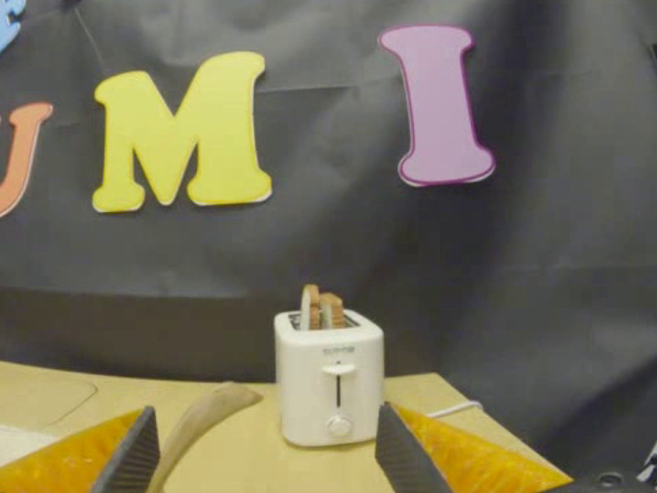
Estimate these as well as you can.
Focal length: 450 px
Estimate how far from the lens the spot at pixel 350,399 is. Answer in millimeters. Around 483 millimeters
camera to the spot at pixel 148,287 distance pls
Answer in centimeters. Around 73.0 centimeters
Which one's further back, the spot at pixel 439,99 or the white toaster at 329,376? The spot at pixel 439,99
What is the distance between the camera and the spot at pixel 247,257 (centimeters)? Around 71.9 centimeters
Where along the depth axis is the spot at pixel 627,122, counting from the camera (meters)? Around 0.612 meters
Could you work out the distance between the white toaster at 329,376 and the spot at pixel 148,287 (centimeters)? Around 41.1 centimeters
